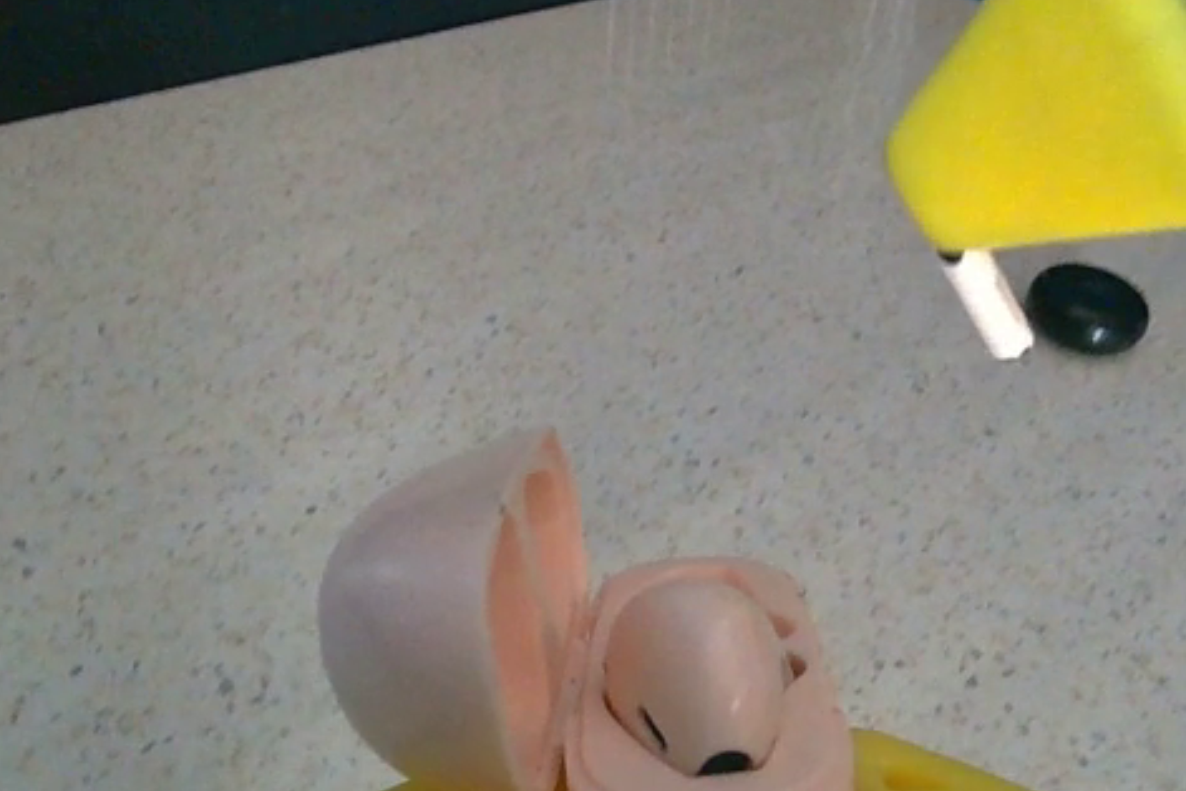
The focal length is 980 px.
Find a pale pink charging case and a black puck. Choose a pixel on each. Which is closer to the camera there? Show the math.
Pale pink charging case: pixel (464, 628), depth ≈ 6.0 cm
Black puck: pixel (1086, 308), depth ≈ 39.1 cm
Comparison: 6.0 < 39.1
Answer: pale pink charging case
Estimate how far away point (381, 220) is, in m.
0.424
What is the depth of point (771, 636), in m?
0.070
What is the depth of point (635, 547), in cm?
30.3
